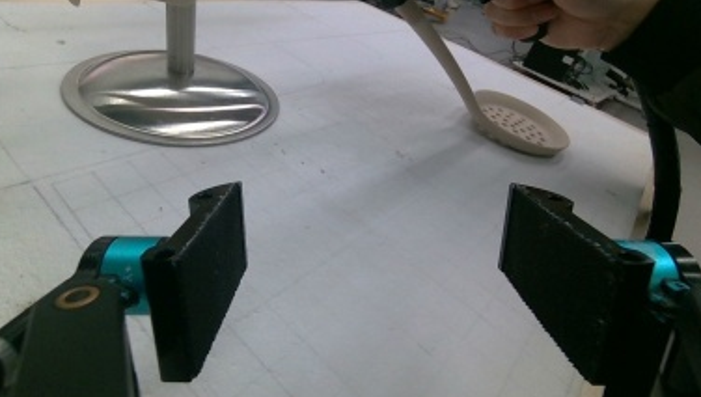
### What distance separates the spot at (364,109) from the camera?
0.361 m from the camera.

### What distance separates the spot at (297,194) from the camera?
0.242 m from the camera.

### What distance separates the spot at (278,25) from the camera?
0.485 m from the camera.

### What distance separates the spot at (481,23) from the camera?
3.422 m from the camera.

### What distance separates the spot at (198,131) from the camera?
0.261 m from the camera.

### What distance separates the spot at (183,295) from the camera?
0.069 m from the camera.

